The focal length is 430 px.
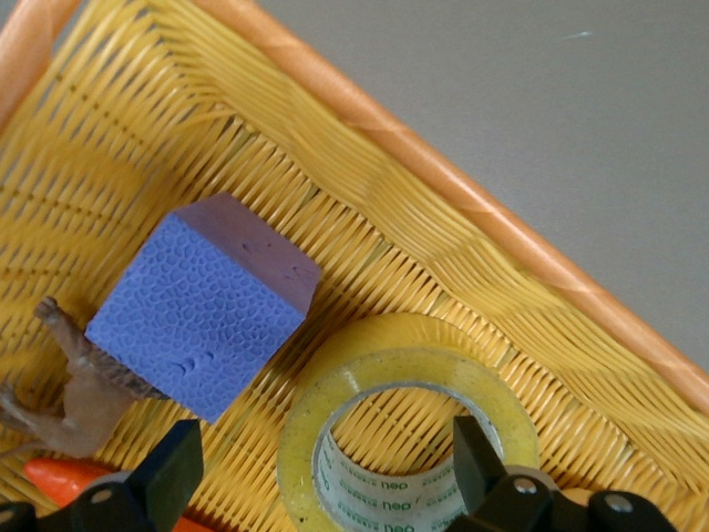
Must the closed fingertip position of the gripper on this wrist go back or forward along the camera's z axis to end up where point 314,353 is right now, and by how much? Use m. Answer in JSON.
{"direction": "forward", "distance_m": 0.059}

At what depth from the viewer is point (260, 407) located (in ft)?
0.75

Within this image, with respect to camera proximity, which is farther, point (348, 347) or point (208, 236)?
point (348, 347)

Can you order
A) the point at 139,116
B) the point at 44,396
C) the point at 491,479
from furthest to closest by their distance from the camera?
the point at 44,396 → the point at 139,116 → the point at 491,479

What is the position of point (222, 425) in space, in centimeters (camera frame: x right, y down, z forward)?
(-7.3, 8.5, 23.1)

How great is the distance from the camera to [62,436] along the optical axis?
0.664 feet

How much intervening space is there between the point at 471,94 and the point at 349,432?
185 millimetres

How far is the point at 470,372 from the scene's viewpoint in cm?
17.3

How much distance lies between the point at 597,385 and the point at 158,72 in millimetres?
237

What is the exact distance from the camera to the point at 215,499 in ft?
0.78

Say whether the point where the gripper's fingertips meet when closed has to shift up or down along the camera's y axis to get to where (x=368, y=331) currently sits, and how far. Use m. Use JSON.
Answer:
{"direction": "up", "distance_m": 0.030}

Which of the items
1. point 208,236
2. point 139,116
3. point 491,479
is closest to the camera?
point 491,479

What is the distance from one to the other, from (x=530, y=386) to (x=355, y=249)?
11.6 centimetres

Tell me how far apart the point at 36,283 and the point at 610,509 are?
0.23 m

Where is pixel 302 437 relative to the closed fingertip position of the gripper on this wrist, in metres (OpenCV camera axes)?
(-0.012, 0.012, 0.016)

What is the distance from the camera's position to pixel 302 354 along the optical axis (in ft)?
0.73

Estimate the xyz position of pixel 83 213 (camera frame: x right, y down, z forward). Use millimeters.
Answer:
(-122, -24, 189)

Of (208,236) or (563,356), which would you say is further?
(563,356)

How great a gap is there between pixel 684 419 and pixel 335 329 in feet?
0.51

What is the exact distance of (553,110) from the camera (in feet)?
0.69

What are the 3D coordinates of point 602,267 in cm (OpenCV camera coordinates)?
(12.8, 0.0, 22.1)

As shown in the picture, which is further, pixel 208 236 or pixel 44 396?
pixel 44 396

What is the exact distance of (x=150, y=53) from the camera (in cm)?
16.5

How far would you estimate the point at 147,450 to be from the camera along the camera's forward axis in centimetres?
23.2

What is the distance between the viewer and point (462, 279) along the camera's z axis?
0.19 metres

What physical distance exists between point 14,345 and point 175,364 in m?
0.11

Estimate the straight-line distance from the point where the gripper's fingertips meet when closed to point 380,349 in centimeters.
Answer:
3.5
